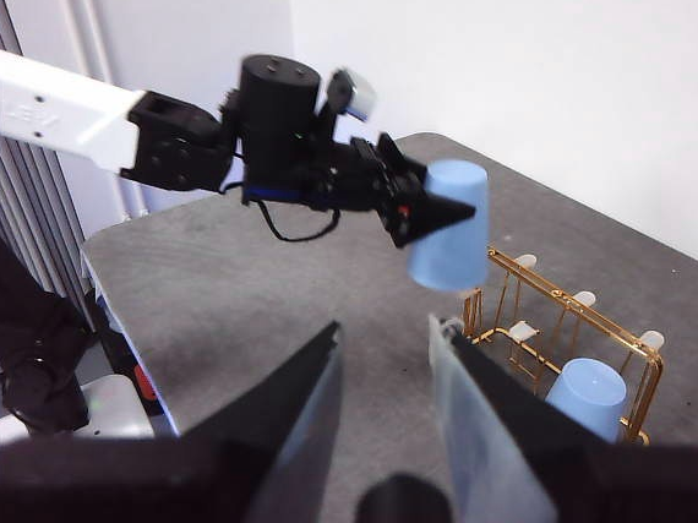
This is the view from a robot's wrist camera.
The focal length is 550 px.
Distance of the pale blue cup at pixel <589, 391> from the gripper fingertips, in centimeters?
roughly 41.2 cm
